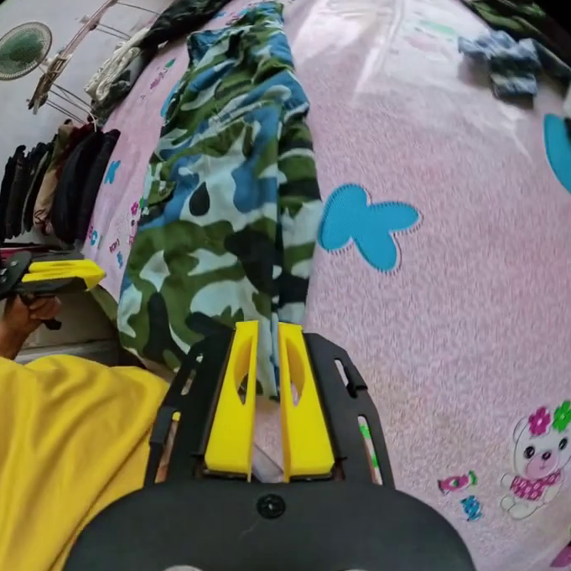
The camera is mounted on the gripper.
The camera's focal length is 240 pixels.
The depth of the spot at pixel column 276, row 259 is 21 cm.
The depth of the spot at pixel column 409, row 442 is 17 cm.
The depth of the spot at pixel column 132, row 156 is 46 cm.
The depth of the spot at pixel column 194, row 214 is 27 cm.
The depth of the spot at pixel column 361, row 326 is 20 cm.
